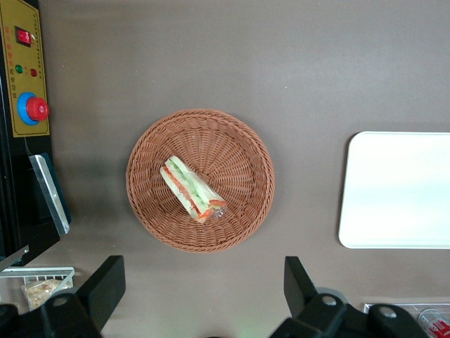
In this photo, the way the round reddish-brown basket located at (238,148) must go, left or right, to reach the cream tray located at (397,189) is right.
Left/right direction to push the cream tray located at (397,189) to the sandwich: left.
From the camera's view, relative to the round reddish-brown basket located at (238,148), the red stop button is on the left.
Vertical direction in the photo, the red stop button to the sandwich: down.
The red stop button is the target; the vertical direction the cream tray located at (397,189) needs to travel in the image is up.
